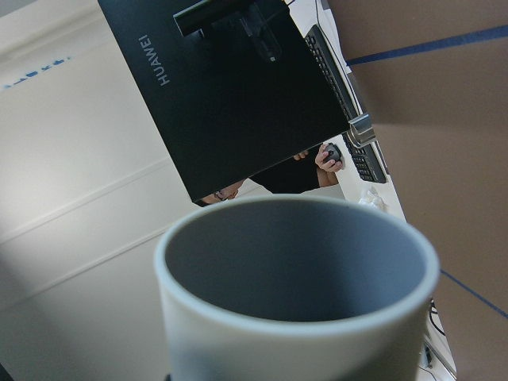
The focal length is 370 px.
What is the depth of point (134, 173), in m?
2.453
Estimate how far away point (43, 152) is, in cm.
232.7
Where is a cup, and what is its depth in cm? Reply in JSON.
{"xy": [286, 287], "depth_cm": 15.1}
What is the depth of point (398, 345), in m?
0.091
